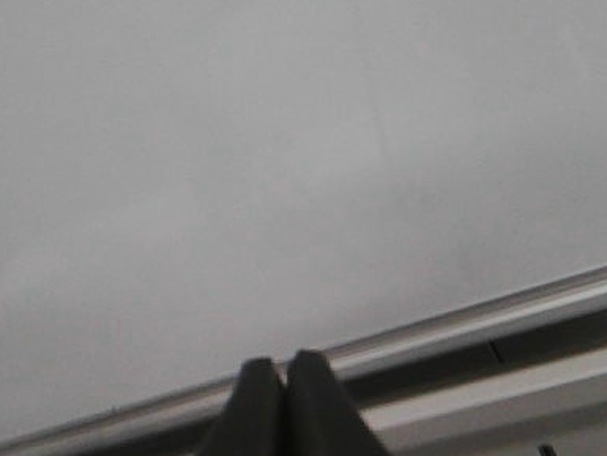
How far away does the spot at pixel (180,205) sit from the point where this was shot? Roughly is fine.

31 centimeters

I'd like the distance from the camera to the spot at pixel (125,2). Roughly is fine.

26 centimeters

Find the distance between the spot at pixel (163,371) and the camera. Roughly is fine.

37 centimeters

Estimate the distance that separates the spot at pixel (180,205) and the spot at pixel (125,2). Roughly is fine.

8 centimeters

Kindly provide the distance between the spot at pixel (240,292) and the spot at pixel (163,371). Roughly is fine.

6 centimeters

